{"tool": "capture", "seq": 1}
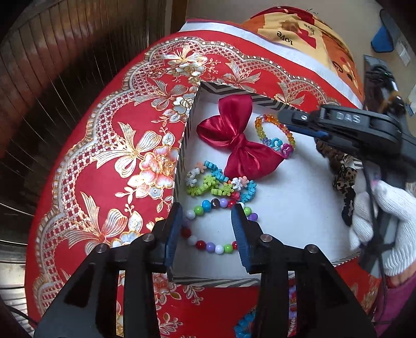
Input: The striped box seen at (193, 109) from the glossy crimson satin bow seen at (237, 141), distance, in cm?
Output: 6.4 cm
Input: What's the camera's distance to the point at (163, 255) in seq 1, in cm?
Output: 7.0 cm
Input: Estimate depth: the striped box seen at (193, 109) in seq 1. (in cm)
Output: 18.0 cm
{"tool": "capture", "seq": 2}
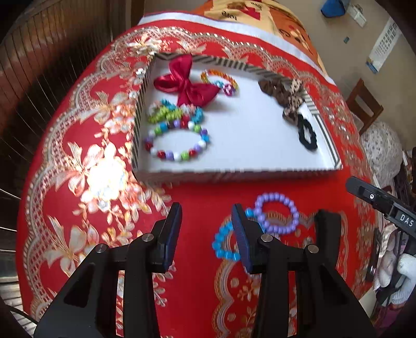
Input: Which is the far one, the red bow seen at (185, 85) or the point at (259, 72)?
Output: the point at (259, 72)
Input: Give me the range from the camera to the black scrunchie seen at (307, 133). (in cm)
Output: 27.0 cm
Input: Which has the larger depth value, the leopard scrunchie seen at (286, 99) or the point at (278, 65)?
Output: the point at (278, 65)
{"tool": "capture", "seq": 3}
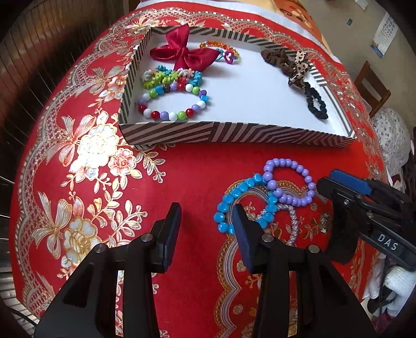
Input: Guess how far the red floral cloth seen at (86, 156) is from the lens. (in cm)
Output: 13.6 cm
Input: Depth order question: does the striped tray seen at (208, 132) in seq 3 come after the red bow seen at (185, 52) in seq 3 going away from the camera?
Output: no
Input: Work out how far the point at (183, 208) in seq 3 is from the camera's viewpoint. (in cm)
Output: 13.7 cm
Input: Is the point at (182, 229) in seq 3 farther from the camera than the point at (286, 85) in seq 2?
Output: no
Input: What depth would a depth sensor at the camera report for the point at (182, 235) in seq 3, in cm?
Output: 13.0 cm
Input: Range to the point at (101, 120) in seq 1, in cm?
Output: 18.6 cm
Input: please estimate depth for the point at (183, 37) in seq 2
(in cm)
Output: 28.8 cm
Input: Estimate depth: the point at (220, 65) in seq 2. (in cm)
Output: 26.1 cm
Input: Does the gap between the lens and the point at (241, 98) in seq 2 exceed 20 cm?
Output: yes
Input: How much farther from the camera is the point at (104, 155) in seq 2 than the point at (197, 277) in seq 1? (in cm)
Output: 4.9 cm
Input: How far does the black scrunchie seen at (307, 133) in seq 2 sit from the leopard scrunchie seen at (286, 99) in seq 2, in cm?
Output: 7.9 cm
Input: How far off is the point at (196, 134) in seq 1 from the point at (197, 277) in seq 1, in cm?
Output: 15.5 cm
